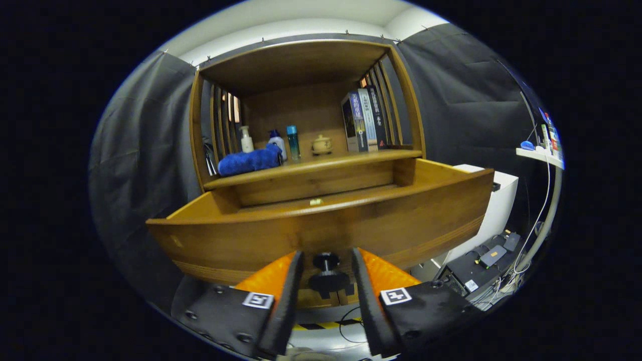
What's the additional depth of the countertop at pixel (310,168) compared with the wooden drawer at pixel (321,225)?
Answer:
0.193 metres
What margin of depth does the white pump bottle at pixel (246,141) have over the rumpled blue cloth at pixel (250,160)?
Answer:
0.172 metres
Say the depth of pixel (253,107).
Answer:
0.590 metres
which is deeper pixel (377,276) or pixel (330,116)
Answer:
pixel (330,116)
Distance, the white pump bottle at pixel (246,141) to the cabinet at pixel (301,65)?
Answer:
0.381 metres
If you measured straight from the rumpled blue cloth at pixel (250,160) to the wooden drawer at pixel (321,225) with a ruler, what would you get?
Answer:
0.328 metres
